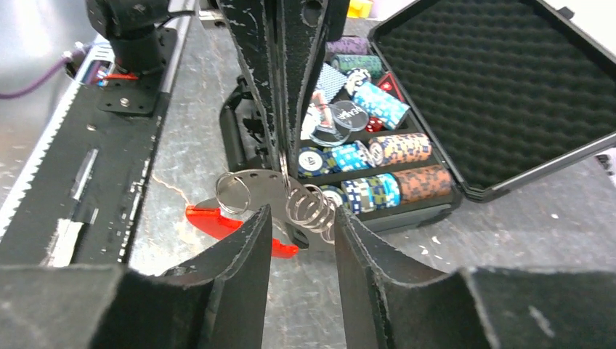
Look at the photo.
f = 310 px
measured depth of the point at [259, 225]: 113 mm.
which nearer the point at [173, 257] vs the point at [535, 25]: The point at [173, 257].
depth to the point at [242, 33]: 122 mm.
